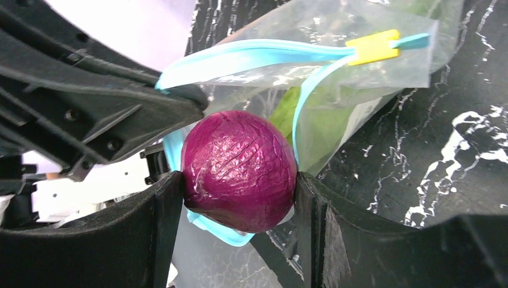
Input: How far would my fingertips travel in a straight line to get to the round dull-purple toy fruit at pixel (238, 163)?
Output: ~0.025 m
